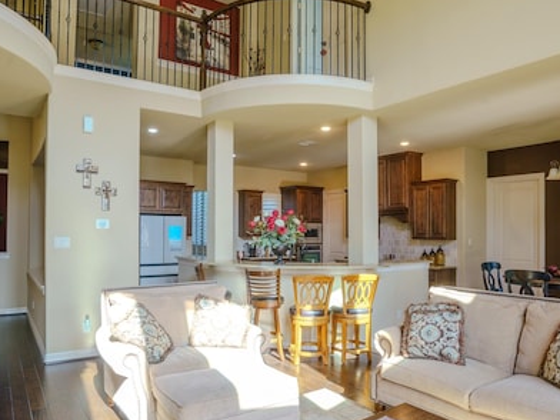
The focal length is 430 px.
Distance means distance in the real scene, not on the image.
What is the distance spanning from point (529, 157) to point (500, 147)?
47 cm

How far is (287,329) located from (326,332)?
0.66m

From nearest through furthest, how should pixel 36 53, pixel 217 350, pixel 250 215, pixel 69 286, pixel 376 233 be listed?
pixel 217 350, pixel 36 53, pixel 69 286, pixel 376 233, pixel 250 215

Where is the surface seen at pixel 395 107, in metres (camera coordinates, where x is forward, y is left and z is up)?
(5.04, -1.33, 1.17)

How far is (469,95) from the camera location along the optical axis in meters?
4.53

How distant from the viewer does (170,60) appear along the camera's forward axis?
7.09 metres

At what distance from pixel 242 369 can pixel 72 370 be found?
2.39 meters

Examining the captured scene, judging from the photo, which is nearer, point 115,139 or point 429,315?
point 429,315

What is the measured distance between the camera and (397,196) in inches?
311

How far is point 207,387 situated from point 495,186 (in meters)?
6.67

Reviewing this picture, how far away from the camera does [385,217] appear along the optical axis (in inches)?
332

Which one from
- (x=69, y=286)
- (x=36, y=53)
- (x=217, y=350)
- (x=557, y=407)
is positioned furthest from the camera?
(x=69, y=286)

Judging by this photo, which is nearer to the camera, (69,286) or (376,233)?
(69,286)

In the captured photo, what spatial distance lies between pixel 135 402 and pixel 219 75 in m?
6.04

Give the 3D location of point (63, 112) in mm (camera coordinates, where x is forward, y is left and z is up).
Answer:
(4740, 2378, 1069)

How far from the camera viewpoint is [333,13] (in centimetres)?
600

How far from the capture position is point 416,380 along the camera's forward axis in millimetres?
3024

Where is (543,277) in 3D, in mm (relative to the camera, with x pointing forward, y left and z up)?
(5134, -3130, -812)

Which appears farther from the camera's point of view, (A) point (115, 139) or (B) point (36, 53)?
(A) point (115, 139)

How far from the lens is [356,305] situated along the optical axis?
4.57 meters

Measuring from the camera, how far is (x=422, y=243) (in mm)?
7897

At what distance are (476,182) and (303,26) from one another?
12.9 feet

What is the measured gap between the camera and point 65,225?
4716 mm
